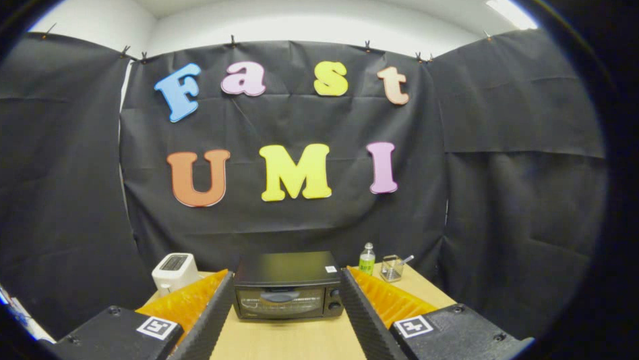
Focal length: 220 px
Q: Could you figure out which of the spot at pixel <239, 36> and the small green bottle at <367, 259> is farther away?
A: The spot at pixel <239, 36>
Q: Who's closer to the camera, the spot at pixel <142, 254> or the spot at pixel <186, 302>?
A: The spot at pixel <186, 302>
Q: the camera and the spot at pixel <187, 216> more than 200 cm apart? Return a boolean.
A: False
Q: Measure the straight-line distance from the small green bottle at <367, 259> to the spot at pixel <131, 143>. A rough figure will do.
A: Approximately 120 cm
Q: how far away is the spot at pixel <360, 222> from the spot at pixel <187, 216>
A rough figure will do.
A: Approximately 81 cm
